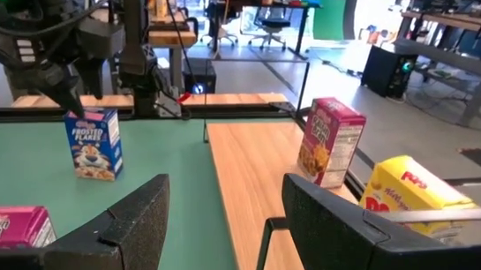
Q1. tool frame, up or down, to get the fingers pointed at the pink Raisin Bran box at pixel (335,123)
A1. Down.

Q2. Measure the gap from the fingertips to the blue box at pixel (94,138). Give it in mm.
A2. 401 mm.

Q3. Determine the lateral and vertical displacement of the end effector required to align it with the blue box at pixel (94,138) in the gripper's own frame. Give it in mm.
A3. 192 mm left, 106 mm down.

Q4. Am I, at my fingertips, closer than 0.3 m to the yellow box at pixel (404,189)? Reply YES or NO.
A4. YES.

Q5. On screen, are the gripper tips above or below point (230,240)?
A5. Above.

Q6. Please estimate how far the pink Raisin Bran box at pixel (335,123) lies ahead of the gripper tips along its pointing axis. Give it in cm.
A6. 26.9 cm.

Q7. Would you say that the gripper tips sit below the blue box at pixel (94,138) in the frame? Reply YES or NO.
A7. YES.

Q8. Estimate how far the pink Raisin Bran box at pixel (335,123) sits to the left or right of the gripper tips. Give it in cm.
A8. 16.1 cm right.

